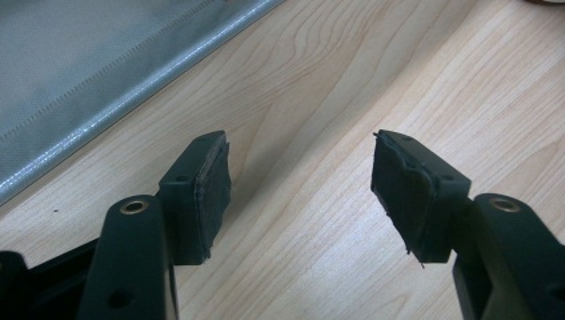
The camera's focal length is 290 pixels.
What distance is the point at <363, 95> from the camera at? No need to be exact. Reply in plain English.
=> The distance between the lens and the point at <363, 95> is 0.18 metres.
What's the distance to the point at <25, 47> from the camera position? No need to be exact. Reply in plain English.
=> The distance between the camera and the point at <25, 47> comes out to 0.16 metres.
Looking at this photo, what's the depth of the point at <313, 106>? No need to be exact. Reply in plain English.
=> The camera is separated from the point at <313, 106> by 0.18 metres.
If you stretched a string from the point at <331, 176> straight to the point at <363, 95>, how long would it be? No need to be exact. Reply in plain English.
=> Between the point at <331, 176> and the point at <363, 95>, the distance is 0.06 metres.
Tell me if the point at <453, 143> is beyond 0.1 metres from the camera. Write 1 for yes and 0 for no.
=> 1
